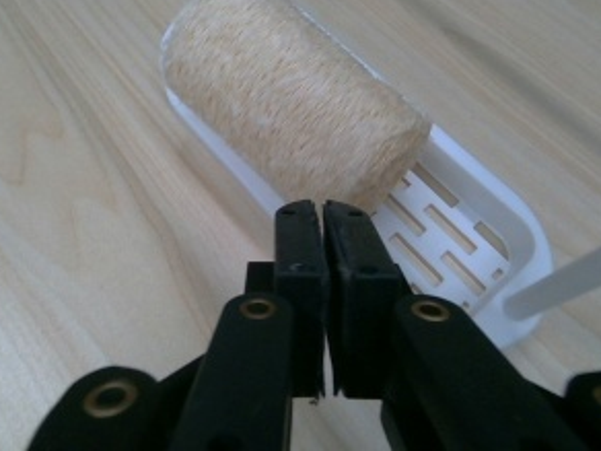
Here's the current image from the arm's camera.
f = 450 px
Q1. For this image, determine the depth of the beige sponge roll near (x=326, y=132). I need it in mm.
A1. Approximately 128 mm

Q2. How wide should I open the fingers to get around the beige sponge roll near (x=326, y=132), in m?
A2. Approximately 0.04 m

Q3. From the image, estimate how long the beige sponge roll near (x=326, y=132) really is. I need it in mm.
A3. Approximately 85 mm

